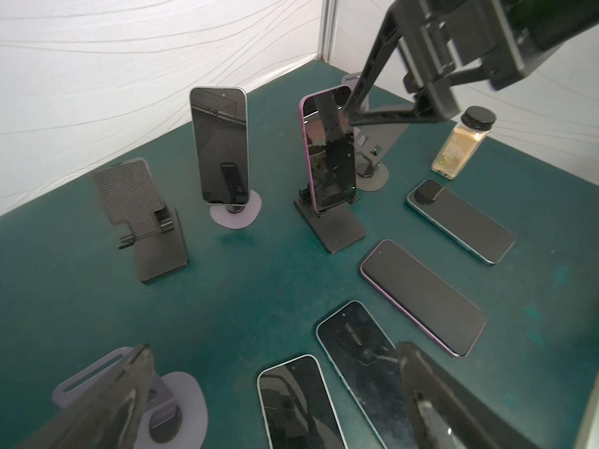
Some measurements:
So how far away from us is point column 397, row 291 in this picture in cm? 35.1
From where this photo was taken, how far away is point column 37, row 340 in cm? 29.0
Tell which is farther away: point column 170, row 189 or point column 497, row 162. point column 497, row 162
